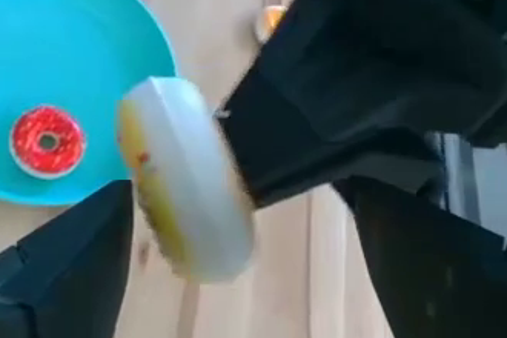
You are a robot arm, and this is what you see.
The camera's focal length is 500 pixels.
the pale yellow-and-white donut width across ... 2.0 cm
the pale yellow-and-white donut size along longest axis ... 4.2 cm
